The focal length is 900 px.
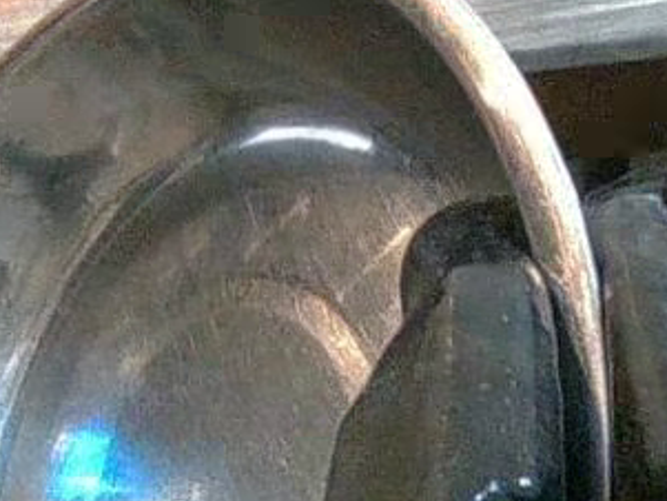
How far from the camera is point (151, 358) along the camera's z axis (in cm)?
18.0

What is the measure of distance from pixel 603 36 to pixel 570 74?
3.1 cm

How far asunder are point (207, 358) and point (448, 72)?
0.086 m

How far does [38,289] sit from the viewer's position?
0.191 meters

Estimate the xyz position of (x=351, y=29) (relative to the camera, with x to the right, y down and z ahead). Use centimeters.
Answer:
(0.3, -3.2, 12.9)

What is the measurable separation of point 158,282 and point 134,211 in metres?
0.015

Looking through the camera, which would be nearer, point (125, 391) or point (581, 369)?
point (581, 369)

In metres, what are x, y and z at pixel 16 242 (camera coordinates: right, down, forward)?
(-0.061, -0.002, 0.187)

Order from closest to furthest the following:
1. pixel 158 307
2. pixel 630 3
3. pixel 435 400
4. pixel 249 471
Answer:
pixel 435 400 < pixel 249 471 < pixel 158 307 < pixel 630 3

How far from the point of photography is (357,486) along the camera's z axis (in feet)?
0.220

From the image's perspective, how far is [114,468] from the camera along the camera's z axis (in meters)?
0.180

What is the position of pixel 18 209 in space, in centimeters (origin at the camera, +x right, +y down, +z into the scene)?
(-5.9, -0.8, 18.4)

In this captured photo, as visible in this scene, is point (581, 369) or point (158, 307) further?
point (158, 307)

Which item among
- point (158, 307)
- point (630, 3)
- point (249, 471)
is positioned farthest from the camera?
point (630, 3)

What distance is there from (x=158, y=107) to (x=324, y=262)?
4.3 centimetres

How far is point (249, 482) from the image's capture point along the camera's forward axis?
0.155m

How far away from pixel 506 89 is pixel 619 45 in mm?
493

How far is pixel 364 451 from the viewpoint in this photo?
0.229 feet

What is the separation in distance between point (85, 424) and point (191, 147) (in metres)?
0.058

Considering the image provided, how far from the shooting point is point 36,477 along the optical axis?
188 millimetres

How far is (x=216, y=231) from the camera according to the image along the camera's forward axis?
17.4cm

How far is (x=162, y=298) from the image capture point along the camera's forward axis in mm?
181

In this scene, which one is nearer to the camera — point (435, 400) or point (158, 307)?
point (435, 400)
